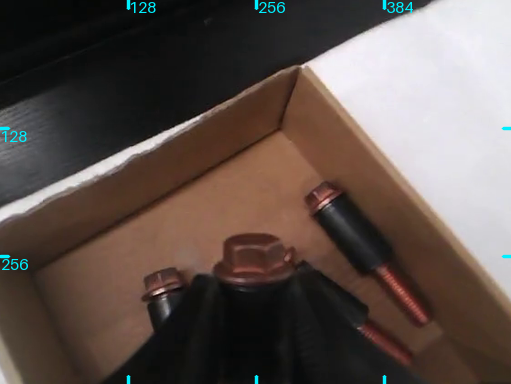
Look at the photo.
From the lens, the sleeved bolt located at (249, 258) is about 0.102 metres away.
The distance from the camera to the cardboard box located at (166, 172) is 0.172 metres.
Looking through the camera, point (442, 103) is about 0.213 metres away.
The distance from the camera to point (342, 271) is 0.188 metres.
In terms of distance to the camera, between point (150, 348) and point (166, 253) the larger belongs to point (166, 253).
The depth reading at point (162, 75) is 0.204 metres.
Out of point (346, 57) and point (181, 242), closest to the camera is point (181, 242).
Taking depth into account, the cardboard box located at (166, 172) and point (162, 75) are 0.056 metres apart.
